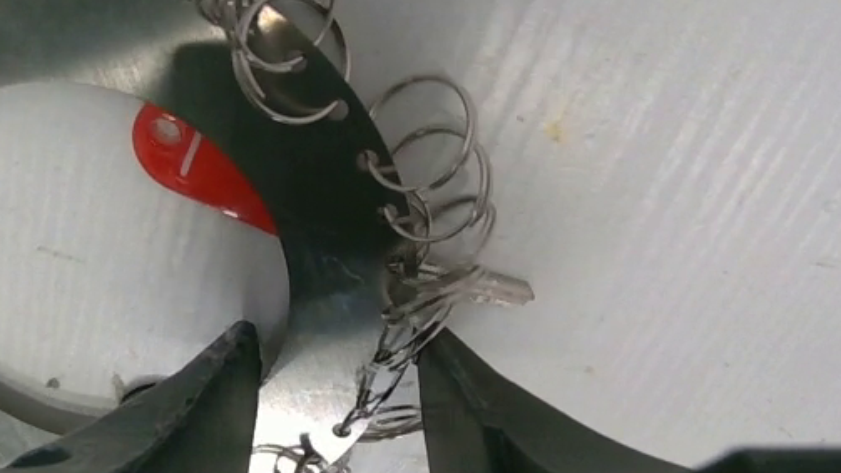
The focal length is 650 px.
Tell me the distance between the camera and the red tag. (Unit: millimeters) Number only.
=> 130
